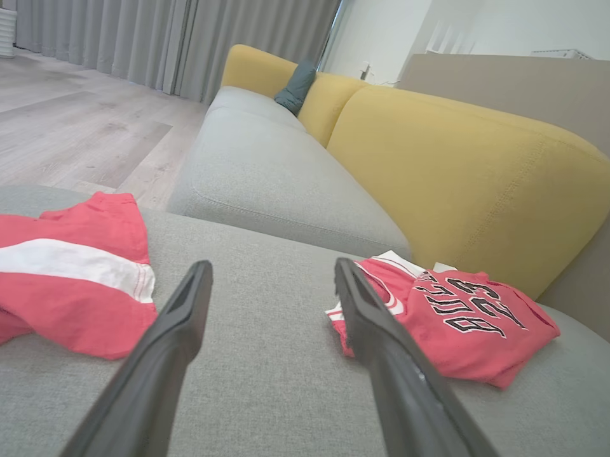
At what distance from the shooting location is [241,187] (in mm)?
630

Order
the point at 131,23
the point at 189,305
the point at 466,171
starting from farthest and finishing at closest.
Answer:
the point at 131,23 > the point at 466,171 > the point at 189,305

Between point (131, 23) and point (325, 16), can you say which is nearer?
point (131, 23)

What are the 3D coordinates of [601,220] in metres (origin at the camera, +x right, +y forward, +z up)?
(0.636, 0.708, 0.017)

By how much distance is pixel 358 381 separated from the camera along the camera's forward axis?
257 millimetres

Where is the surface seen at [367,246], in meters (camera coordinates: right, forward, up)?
(0.134, 0.690, -0.040)

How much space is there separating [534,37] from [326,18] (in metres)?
2.458

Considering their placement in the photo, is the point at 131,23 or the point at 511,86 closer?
the point at 511,86

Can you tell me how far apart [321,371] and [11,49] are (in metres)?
3.550

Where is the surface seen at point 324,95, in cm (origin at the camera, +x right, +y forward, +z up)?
(11.0, 187.3, 78.2)

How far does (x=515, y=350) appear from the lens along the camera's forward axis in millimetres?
344

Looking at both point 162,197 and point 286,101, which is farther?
point 286,101

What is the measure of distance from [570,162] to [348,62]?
2.328m

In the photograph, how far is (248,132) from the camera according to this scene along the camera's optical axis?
1.039 metres

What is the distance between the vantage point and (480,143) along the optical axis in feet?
2.398

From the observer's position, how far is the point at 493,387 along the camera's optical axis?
315 millimetres

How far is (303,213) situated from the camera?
65.2 centimetres

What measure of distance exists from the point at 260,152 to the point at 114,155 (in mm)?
931

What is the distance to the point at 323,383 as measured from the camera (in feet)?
0.797

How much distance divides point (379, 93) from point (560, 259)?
901mm

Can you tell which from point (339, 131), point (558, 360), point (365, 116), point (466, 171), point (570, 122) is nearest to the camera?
point (558, 360)

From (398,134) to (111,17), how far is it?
130.77 inches

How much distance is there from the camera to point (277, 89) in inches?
101.62
